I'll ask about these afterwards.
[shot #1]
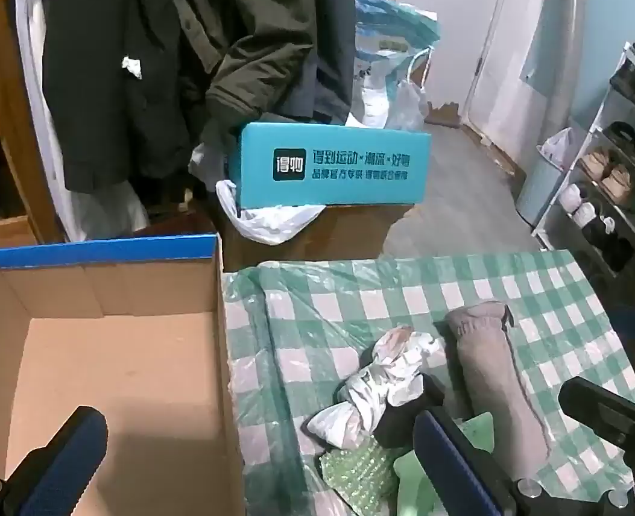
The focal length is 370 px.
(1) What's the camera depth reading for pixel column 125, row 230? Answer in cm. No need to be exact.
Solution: about 77 centimetres
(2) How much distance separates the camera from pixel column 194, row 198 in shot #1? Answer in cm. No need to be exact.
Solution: about 86 centimetres
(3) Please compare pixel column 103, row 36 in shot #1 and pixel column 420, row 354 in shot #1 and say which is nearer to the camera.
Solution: pixel column 420, row 354 in shot #1
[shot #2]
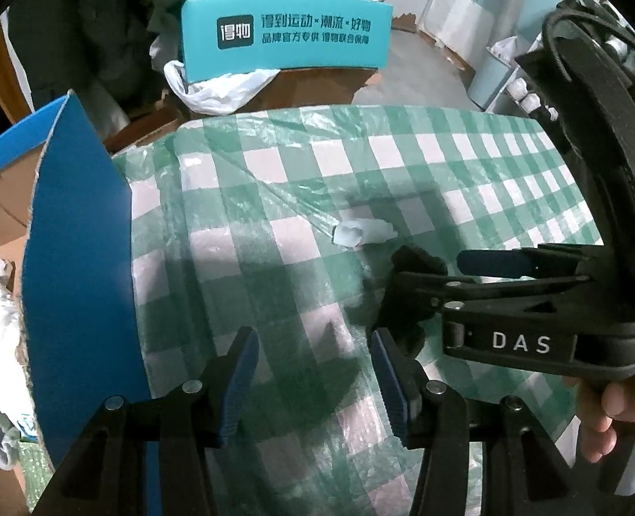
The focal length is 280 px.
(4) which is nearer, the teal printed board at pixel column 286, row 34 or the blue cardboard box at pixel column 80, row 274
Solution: the blue cardboard box
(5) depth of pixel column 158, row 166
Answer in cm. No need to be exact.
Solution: about 19 centimetres
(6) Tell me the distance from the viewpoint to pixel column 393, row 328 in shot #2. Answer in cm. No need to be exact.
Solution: about 17 centimetres
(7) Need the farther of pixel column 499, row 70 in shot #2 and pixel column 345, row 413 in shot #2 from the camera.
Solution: pixel column 499, row 70 in shot #2
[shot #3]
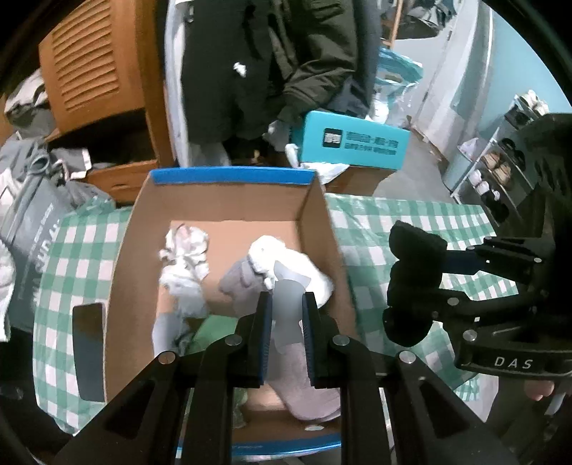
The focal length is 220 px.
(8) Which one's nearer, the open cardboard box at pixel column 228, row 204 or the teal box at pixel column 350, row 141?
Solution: the open cardboard box
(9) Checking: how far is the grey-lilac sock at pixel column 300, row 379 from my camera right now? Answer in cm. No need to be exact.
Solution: about 19 centimetres
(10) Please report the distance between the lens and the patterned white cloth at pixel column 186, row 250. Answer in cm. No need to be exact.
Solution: about 27 centimetres
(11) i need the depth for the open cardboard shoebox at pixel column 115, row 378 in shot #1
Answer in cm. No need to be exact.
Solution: about 29 centimetres
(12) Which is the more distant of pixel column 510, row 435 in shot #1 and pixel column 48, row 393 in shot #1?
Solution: pixel column 510, row 435 in shot #1
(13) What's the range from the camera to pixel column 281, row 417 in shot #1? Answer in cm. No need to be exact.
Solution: about 30 centimetres
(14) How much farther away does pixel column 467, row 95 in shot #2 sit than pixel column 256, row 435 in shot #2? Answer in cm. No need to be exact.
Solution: about 89 centimetres
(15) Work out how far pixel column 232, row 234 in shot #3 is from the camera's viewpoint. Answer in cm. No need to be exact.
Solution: about 33 centimetres
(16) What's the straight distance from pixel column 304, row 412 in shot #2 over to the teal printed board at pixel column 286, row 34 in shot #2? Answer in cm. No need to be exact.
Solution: about 45 centimetres
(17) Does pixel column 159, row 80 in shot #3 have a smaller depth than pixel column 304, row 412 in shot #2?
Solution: nope
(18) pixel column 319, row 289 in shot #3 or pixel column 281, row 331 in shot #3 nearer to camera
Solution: pixel column 281, row 331 in shot #3
